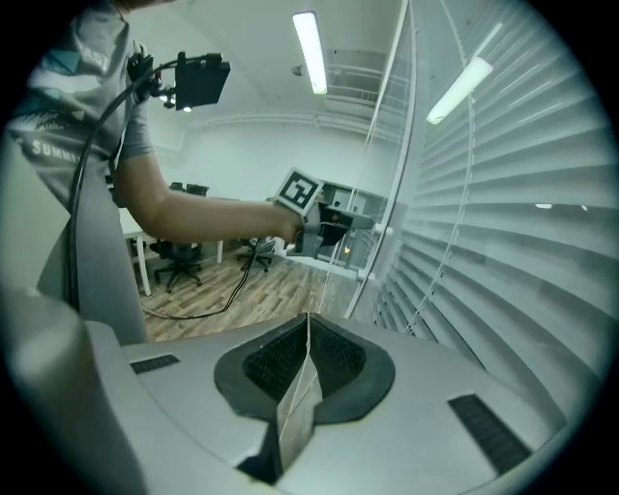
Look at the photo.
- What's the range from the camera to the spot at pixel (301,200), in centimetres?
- 24.5 centimetres
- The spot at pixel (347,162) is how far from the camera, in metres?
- 2.668 metres
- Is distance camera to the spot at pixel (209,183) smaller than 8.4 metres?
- Yes
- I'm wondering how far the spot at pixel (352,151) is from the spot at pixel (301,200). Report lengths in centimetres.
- 308.1 centimetres
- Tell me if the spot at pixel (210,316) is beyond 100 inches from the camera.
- No
